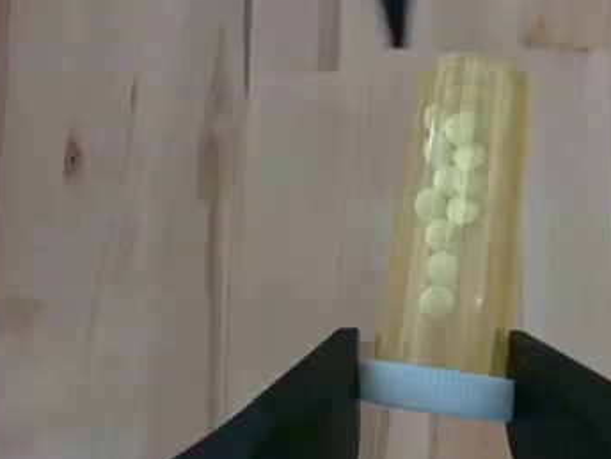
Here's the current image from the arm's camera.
The camera sees the yellow pill vial seen at (436, 367) at a depth of 9 cm.
